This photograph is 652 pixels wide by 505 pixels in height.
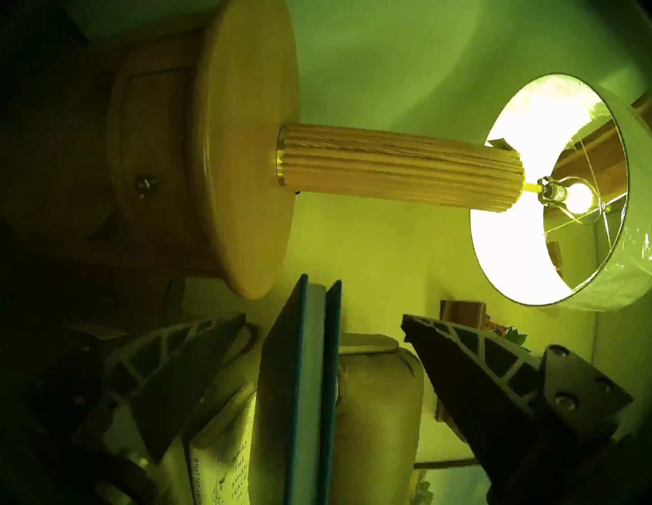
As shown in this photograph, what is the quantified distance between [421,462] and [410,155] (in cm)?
143.1

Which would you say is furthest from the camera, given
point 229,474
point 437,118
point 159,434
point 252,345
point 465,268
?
point 465,268

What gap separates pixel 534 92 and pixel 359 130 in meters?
0.403

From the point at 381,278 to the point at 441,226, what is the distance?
42.7 cm

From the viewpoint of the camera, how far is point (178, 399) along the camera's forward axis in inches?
2.81

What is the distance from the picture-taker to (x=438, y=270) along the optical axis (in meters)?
1.245

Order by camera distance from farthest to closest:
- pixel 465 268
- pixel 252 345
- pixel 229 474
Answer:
pixel 465 268 → pixel 252 345 → pixel 229 474

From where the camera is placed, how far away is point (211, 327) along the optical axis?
91 mm

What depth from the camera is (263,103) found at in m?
0.302

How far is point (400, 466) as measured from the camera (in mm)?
642

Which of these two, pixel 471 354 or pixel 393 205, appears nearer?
pixel 471 354

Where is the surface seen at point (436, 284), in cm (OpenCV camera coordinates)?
(57.3, 16.8, 123.5)

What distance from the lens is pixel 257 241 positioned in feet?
1.142

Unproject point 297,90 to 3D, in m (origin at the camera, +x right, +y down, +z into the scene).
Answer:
(-0.056, -0.342, 0.499)

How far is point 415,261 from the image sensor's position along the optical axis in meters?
1.252

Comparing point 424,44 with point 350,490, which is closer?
point 424,44

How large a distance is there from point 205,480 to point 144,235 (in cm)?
25.6

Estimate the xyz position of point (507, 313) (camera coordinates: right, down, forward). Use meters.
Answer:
(0.977, 0.334, 1.205)

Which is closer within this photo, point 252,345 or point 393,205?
point 252,345

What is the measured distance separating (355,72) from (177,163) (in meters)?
0.610

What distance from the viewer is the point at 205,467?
17.5 centimetres

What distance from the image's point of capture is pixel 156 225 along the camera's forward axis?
24.9cm

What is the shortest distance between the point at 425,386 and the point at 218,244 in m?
1.255
